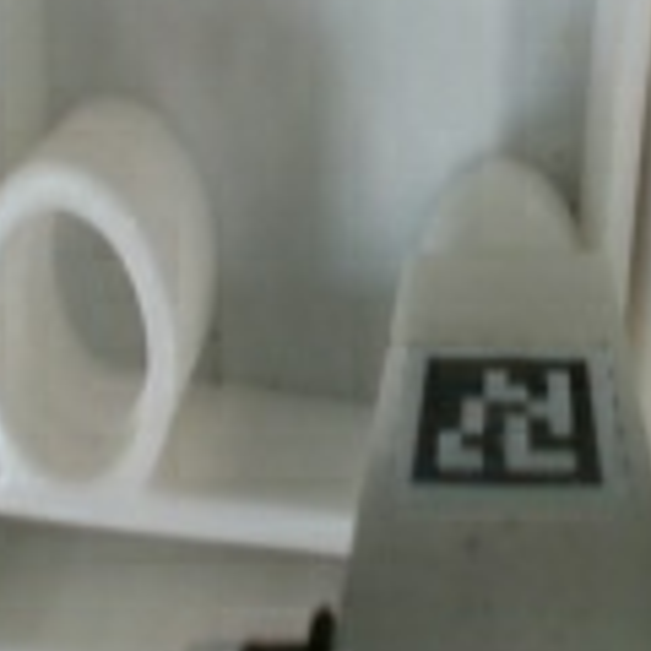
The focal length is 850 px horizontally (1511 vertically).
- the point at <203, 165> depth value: 0.16 m
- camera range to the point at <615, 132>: 0.12 m
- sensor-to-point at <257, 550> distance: 0.16 m
